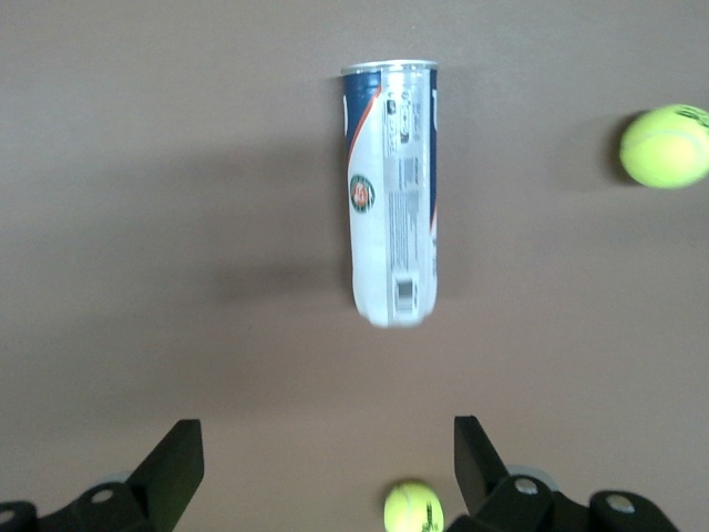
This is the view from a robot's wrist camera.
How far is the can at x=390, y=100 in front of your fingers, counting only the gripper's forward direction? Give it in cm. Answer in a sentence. The can at x=390, y=100 lies ahead of the gripper tips, along the gripper axis, by 15.5 cm.
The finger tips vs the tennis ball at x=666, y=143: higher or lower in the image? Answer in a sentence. The finger tips are lower in the image.
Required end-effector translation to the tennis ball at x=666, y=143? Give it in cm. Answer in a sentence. Using the gripper's own axes, the move from the fingertips to the tennis ball at x=666, y=143 is 25.6 cm to the right, 13.7 cm up and 18.6 cm forward.
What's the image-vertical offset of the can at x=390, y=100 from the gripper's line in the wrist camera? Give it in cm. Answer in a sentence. In the tool frame, the up-or-down offset from the tool line to the can at x=390, y=100 is 16.0 cm up.
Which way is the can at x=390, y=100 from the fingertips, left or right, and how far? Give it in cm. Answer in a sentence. The lateral shift required before the jaws line up with the can at x=390, y=100 is 3.6 cm to the right.
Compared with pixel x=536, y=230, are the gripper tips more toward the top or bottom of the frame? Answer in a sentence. The gripper tips are closer to the bottom edge than pixel x=536, y=230.
